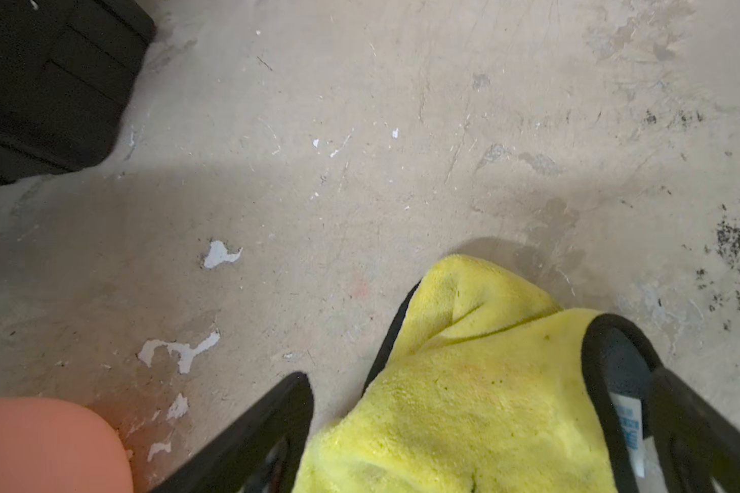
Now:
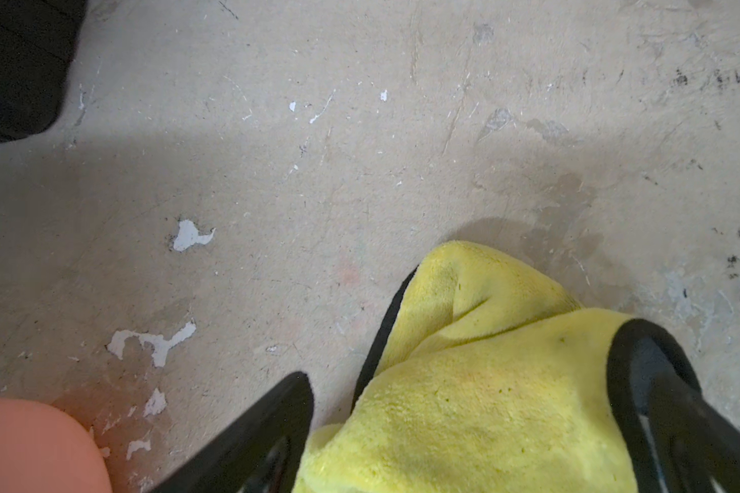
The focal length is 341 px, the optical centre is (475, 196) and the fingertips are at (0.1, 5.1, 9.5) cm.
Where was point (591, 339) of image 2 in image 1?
[570, 332]
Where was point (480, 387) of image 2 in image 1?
[475, 378]
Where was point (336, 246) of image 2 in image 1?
[350, 263]
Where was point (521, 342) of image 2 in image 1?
[511, 340]
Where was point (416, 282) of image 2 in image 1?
[420, 292]
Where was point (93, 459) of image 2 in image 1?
[119, 459]
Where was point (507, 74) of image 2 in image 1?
[501, 115]
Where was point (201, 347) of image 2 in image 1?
[223, 354]
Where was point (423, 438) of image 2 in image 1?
[424, 419]
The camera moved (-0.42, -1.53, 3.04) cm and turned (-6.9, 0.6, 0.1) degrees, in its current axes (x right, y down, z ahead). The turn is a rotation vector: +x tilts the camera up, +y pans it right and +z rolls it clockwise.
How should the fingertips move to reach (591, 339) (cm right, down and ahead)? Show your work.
In image 1: (570, 332)
Lens distortion: small
With the camera's turn undone = (570, 332) rotated by (6.9, -0.6, -0.1) degrees = (563, 286)
Disparity in y = 286 - 339 = -53 px
Pixels from centre = 286 - 196 = 90 px
Depth = (focal length · move down - pixels from centre · move ahead) / disparity = (341 · (-1.53) - 90 · 3.04) / (-53) = (-521.73 - 273.6) / (-53) = -795.33 / (-53) = 15.0 cm
Right of the camera ≈ 5.1 cm
Down from the camera ≈ 5.9 cm
Offset = (right, down, depth) - fingertips = (5.1, 5.9, 15.0) - (0.1, 5.1, 9.5) = (5.0, 0.8, 5.5) cm
Would closing now pinch that exact spot? no
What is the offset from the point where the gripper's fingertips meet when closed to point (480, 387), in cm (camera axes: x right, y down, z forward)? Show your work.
In image 1: (475, 378)
Lens distortion: small
With the camera's turn undone = (475, 378) rotated by (6.9, -0.6, -0.1) degrees = (472, 328)
Disparity in y = 328 - 387 = -59 px
Pixels from centre = 328 - 196 = 132 px
Depth = (focal length · move down - pixels from centre · move ahead) / disparity = (341 · (-1.53) - 132 · 3.04) / (-59) = (-521.73 - 401.28) / (-59) = -923.01 / (-59) = 15.6 cm
Right of the camera ≈ 0.2 cm
Down from the camera ≈ 8.2 cm
Offset = (right, down, depth) - fingertips = (0.2, 8.2, 15.6) - (0.1, 5.1, 9.5) = (0.1, 3.1, 6.1) cm
Would closing now pinch that exact spot? no
